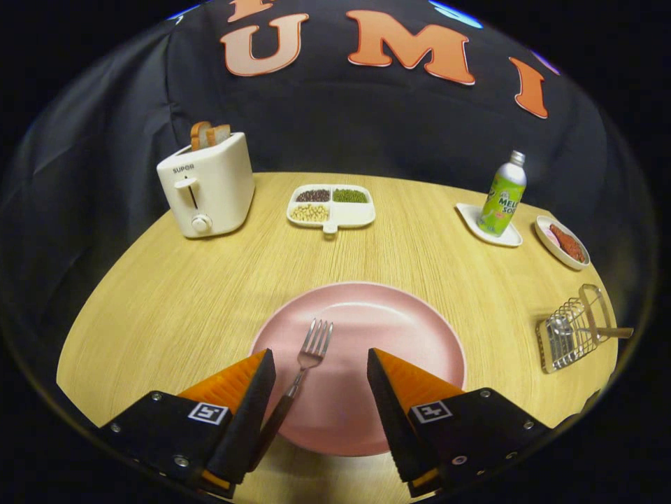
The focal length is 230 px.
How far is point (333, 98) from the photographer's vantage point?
1.688ft

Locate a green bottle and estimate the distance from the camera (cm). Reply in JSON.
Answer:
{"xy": [503, 196], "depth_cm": 32.5}

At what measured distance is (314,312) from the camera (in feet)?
0.807

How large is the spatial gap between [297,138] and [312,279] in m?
0.569

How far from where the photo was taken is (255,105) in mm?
553

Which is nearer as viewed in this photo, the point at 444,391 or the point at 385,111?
the point at 444,391

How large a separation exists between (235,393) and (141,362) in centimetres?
23.8

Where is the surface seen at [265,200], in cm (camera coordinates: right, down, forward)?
(-15.3, -13.2, 48.1)

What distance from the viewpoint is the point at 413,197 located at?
513 millimetres

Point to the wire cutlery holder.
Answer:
(569, 337)

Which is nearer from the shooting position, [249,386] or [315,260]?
[249,386]

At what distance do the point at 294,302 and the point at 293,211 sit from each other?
23.6cm

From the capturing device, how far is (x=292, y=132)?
0.622 metres

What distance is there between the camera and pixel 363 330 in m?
0.235

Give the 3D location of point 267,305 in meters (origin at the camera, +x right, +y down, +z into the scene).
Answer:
(-0.084, 0.076, 0.268)

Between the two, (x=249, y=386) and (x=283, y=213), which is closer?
(x=249, y=386)

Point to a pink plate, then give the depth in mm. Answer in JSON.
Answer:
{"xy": [400, 322], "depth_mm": 240}

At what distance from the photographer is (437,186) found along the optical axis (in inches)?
22.83

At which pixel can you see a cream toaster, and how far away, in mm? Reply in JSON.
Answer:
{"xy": [207, 185], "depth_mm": 296}

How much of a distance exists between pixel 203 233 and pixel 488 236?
53.4cm

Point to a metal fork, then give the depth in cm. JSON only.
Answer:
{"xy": [307, 353], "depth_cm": 20.7}

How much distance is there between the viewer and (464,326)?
240mm
